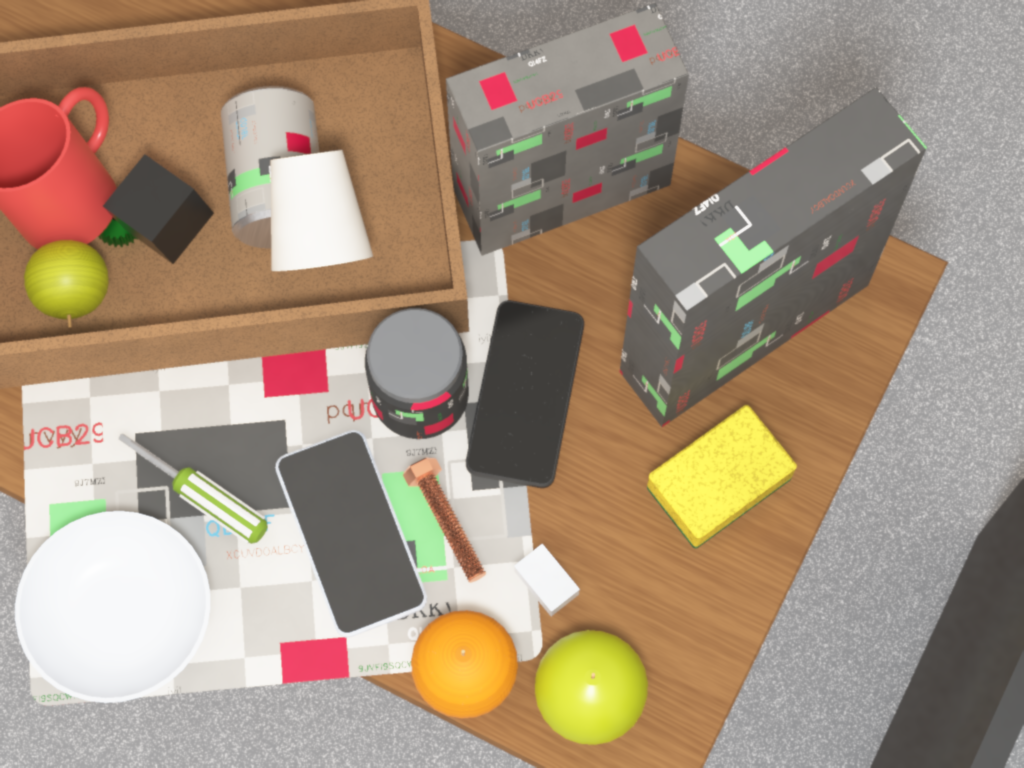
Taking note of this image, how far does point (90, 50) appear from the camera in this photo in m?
1.772

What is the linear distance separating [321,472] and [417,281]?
174mm

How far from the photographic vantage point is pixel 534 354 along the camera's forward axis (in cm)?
175.0

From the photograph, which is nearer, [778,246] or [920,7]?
[778,246]

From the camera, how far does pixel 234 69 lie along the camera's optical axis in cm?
183.3

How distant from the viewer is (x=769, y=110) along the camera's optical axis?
252.3 cm

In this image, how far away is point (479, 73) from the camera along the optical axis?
63.38 inches

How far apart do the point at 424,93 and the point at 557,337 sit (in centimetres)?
23.8

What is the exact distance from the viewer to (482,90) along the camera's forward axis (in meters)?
1.606

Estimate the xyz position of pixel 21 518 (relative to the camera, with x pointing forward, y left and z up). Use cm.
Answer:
(237.7, 52.1, -14.3)

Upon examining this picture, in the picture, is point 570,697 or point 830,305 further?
point 830,305

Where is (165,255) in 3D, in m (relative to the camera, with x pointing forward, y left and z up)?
(1.733, 0.268, 0.100)

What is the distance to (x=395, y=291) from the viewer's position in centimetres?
177.2

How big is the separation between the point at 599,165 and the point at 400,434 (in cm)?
25.7

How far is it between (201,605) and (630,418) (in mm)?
360

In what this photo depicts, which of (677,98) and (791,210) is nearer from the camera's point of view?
(791,210)

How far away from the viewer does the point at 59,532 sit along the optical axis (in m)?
1.678
